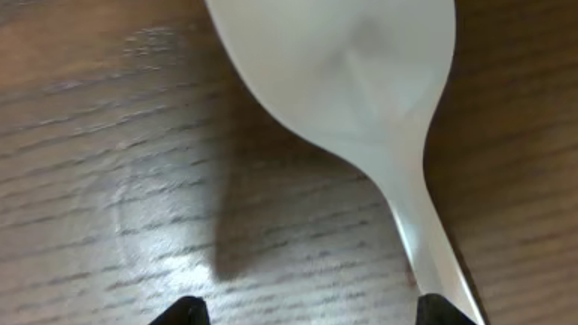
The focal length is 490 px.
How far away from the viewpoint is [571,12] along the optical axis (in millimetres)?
87

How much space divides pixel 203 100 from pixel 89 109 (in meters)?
0.023

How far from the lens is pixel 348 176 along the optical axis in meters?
0.100

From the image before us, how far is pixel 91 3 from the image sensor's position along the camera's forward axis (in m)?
0.092

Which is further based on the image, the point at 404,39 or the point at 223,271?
the point at 223,271

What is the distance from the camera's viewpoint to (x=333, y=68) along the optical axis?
0.297ft

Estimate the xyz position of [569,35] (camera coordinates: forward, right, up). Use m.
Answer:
(0.089, 0.052, 0.024)

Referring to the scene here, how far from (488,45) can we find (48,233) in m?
0.099

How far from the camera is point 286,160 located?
10.0 cm

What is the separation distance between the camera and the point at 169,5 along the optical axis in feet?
0.298

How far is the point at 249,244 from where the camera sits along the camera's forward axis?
4.19 inches

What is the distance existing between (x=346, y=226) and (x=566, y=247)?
48 millimetres

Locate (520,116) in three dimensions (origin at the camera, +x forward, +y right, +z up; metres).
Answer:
(0.094, 0.045, 0.009)

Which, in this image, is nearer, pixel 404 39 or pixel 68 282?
pixel 404 39

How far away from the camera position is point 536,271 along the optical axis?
10.5 centimetres

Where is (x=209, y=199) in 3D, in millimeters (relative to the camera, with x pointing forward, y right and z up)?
(103, -16, -8)

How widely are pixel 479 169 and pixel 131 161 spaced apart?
0.071 m

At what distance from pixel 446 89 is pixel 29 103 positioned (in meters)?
0.082

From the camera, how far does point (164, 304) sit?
0.113 metres

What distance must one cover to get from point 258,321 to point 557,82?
0.266ft
